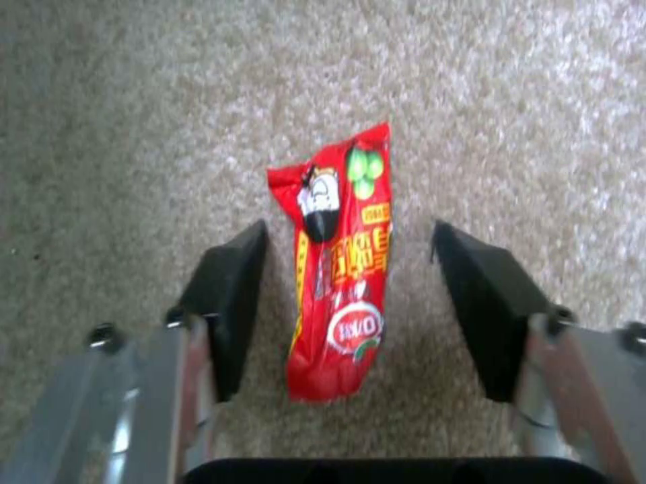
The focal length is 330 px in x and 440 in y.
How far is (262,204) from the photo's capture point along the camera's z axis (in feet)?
0.398

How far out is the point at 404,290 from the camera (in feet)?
0.382

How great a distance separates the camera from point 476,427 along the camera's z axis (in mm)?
109

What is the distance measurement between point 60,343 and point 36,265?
2.3cm

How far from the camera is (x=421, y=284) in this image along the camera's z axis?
117 mm

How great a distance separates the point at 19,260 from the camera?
0.116 metres

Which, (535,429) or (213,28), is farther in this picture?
(213,28)

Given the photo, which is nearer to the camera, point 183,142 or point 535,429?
point 535,429

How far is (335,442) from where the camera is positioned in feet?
0.356

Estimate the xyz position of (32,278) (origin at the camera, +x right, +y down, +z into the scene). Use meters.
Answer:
(-0.104, 0.010, 0.115)

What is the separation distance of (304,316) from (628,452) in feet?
0.254

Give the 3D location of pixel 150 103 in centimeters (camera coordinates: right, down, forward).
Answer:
(-6.8, -4.1, 12.7)

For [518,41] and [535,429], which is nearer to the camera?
[535,429]

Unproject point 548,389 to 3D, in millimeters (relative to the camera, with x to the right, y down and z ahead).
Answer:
(49, 24, 71)

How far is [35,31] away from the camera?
0.431 feet

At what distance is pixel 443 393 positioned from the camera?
11.1 centimetres

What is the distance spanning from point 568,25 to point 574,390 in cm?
12.5

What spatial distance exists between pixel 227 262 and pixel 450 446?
85mm

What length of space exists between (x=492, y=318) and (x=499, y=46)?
0.094 metres

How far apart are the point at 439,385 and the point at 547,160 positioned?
0.254 feet

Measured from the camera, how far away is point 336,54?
0.132 m
